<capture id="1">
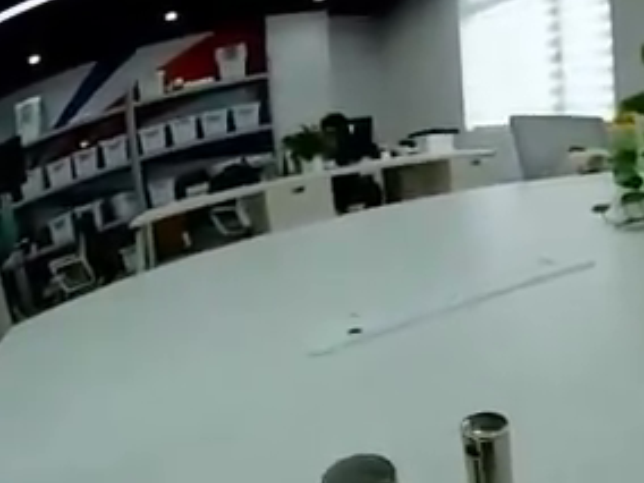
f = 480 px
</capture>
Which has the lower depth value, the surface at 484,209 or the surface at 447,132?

the surface at 484,209

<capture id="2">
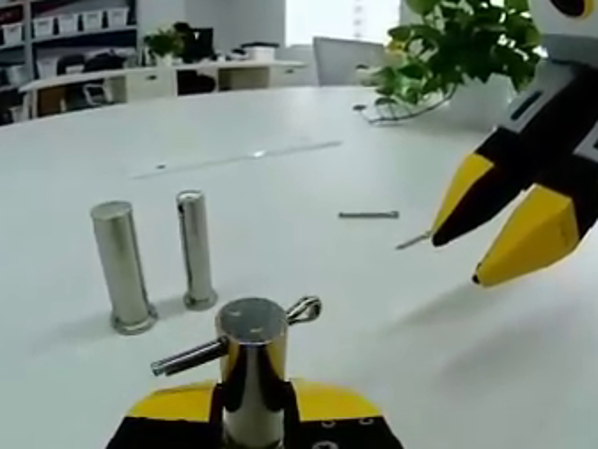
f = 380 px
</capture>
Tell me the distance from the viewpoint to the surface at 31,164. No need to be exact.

41 cm

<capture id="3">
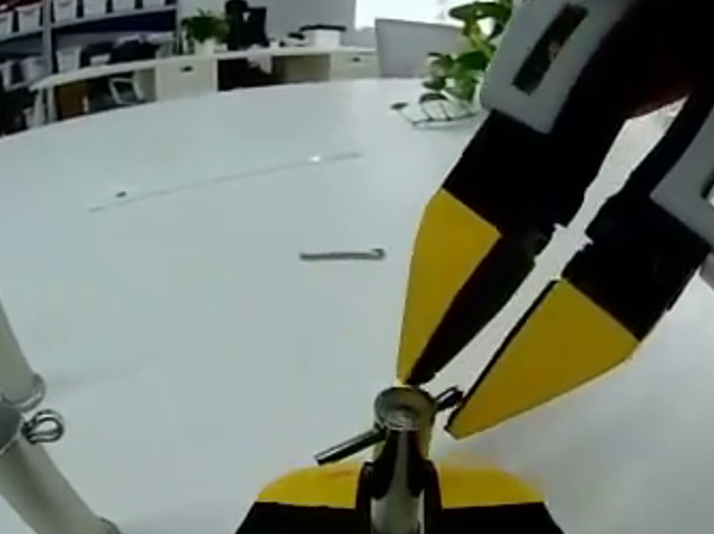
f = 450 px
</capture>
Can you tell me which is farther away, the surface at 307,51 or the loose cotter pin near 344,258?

the surface at 307,51

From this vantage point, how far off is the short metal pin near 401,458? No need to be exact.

10 cm

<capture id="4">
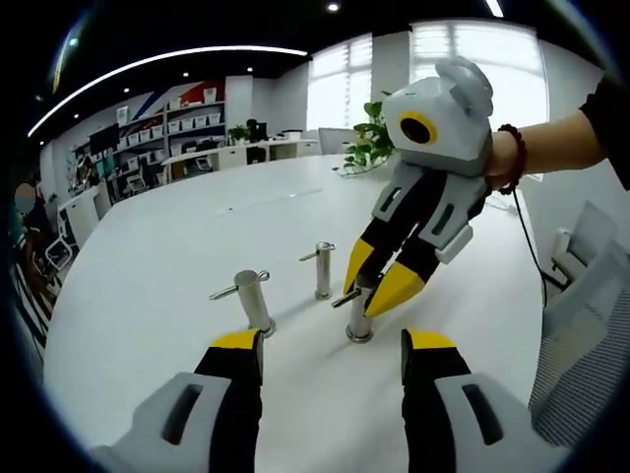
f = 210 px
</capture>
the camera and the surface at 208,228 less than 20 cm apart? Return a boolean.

false

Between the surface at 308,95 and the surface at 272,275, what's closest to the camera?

the surface at 272,275

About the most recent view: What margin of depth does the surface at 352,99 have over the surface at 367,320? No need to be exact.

272 cm

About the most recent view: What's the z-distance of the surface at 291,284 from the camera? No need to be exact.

24 cm

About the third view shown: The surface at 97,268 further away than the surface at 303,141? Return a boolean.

false

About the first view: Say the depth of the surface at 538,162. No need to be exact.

150 cm

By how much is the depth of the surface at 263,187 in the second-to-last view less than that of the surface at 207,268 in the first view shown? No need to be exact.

36 cm

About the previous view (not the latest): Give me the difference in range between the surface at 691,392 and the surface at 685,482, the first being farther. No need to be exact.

4 cm

